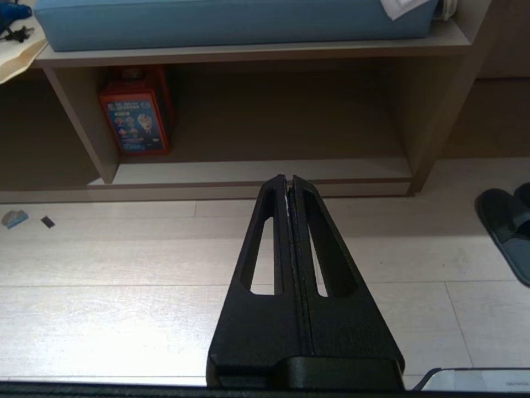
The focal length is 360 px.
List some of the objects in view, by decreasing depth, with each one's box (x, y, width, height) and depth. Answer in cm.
1. red box: [100, 68, 74, 87]; 89.3 cm
2. blue cushion: [34, 0, 403, 51]; 63.7 cm

